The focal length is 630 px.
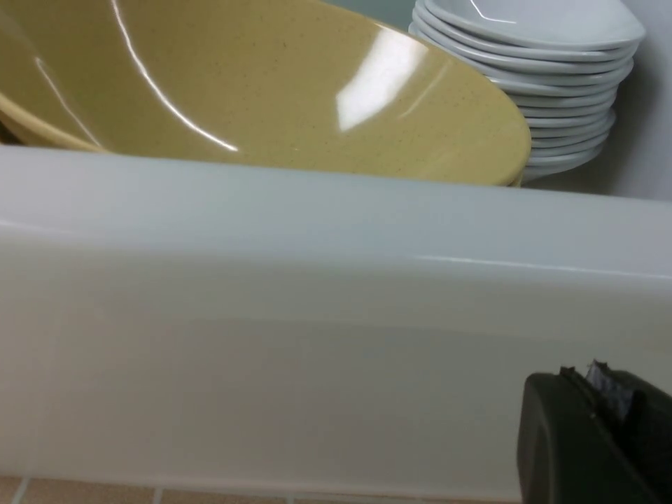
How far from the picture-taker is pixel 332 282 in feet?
0.405

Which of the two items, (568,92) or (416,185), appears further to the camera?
(568,92)

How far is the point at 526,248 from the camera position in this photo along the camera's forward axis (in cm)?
12.9

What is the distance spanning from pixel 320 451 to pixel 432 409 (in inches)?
1.82

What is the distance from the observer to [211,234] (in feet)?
0.398

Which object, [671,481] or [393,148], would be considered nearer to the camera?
[671,481]

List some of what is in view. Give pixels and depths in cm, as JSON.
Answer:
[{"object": "white box", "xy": [311, 294], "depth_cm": 12.5}, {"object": "yellow bowls", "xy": [257, 92], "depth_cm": 35.1}]

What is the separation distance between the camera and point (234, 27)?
347mm

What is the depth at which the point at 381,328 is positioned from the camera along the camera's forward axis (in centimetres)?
13.6

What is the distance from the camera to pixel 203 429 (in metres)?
0.186

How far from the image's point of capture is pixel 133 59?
0.323 metres

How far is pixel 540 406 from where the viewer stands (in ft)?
0.344

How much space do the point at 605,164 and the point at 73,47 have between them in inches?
13.03

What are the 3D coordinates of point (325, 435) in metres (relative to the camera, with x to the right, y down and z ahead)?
(-0.003, 0.054, 0.187)

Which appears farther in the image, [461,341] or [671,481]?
[461,341]

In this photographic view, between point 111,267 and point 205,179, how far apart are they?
0.088 feet

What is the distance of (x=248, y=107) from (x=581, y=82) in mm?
184

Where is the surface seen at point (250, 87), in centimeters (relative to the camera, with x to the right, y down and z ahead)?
(-4.7, -9.1, 35.0)
